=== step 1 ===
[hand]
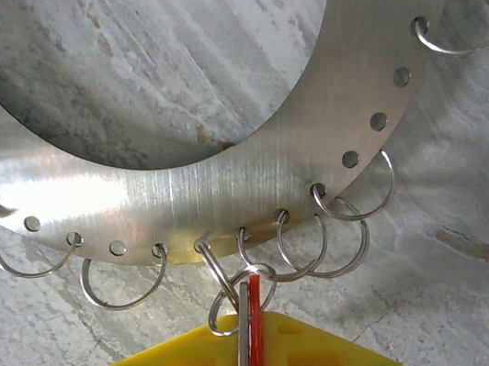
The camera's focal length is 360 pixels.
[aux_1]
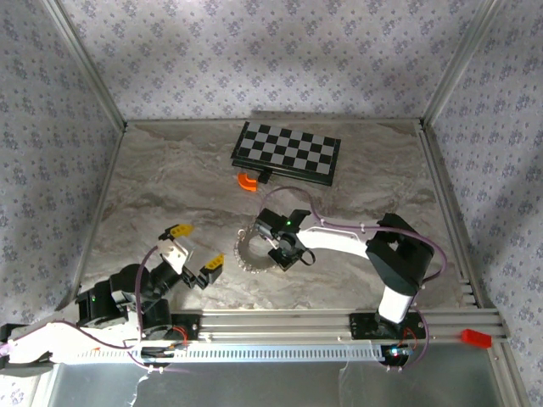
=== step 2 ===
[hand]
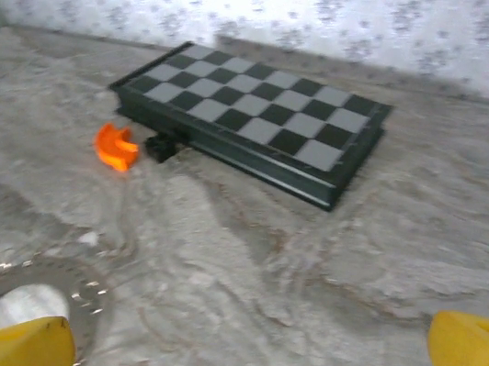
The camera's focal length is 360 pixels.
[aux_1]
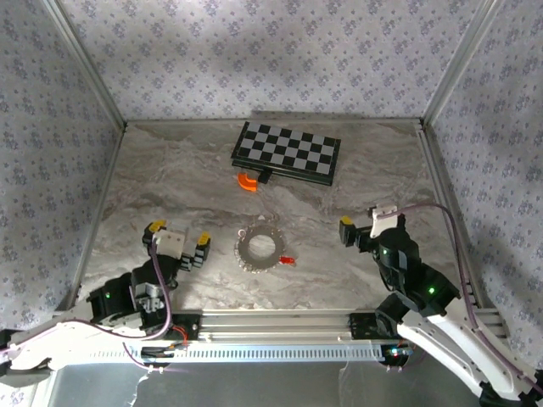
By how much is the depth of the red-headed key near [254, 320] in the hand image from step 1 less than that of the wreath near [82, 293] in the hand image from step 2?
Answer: 0.267 metres
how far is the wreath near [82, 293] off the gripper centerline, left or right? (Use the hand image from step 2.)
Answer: left 0.156 metres
